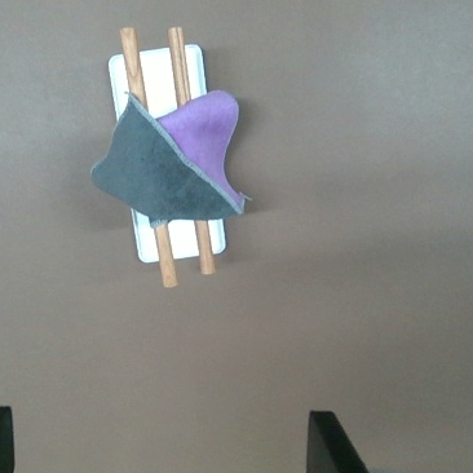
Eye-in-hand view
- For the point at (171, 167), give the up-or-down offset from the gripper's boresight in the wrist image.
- up: 4.4 inches
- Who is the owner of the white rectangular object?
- The photo does not reveal who owns the white rectangular object.
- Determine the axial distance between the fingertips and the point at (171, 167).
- 12.2 inches
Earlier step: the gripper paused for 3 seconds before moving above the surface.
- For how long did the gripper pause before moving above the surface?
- The gripper paused for 3 seconds.
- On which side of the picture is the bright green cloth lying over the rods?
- The cloth is grey and purple, not green.
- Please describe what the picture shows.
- A folded piece of fabric rests across two wooden rods on a white rectangular object, which lies on a plain brownish surface, with dark gripper tips visible at the lower edge.
